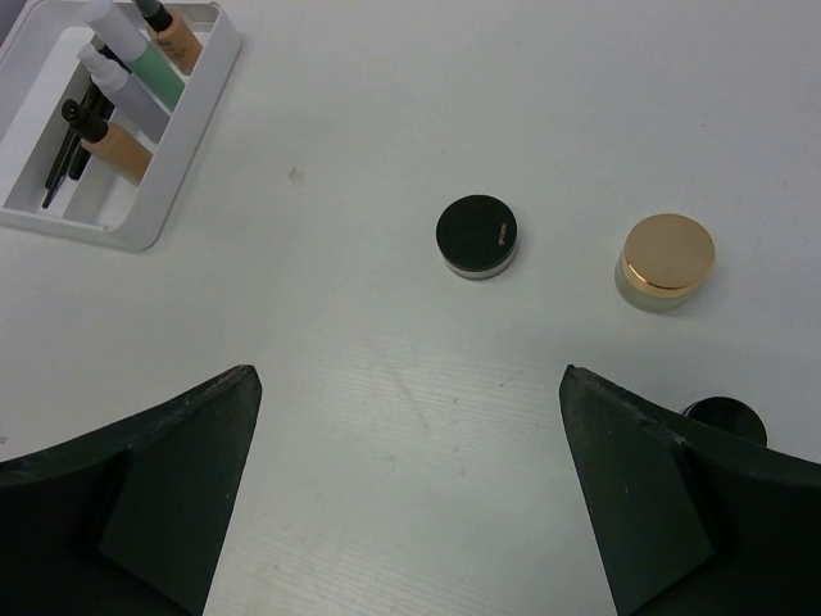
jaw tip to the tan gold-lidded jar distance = 25.0 cm
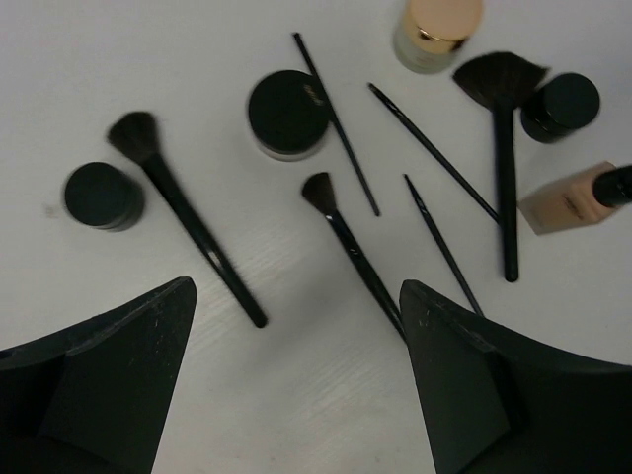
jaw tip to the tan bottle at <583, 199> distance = 20.6 cm
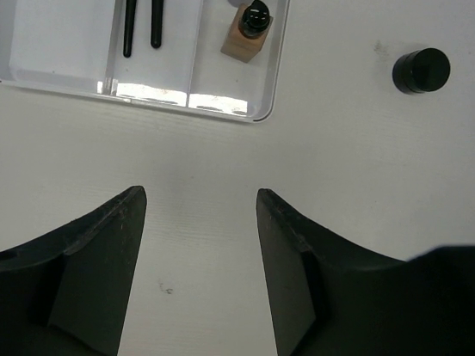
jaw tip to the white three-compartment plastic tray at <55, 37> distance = 27.5 cm
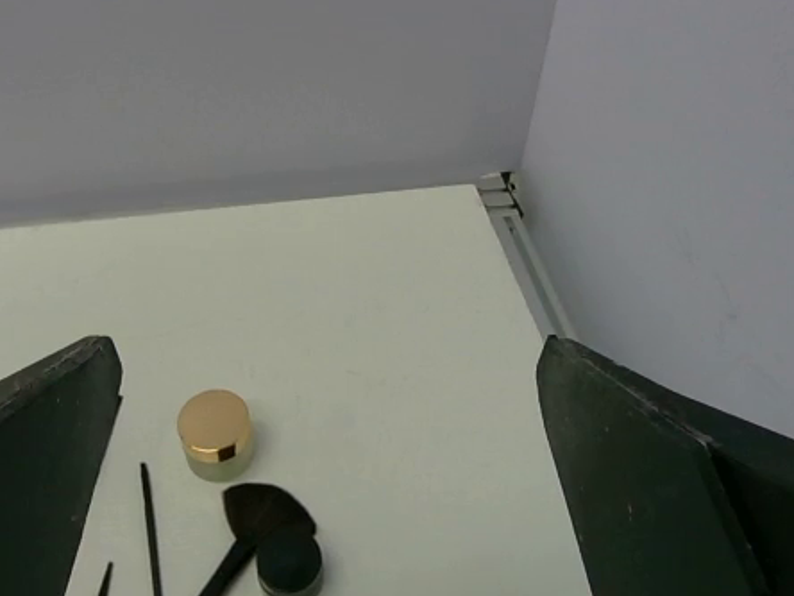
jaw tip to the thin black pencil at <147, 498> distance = 44.2 cm
